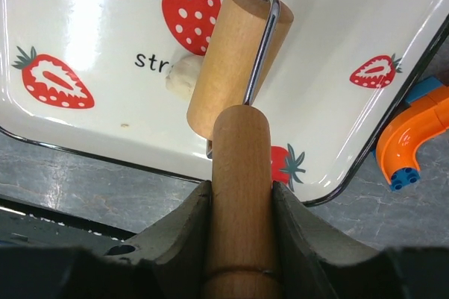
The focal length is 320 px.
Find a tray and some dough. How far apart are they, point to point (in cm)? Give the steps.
Tray: pixel (77, 41), depth: about 26.0 cm
Dough: pixel (183, 75), depth: about 27.0 cm
Difference in the image plane: about 8.9 cm
Depth difference = 27.0 - 26.0 = 1.0 cm
Straight-line distance = sqrt(difference in the image plane^2 + depth difference^2) = sqrt(8.9^2 + 1.0^2) = 9.0 cm
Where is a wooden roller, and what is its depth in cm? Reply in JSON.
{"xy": [237, 33], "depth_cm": 17.3}
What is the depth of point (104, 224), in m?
0.382
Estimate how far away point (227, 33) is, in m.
0.176
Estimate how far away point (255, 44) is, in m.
0.174
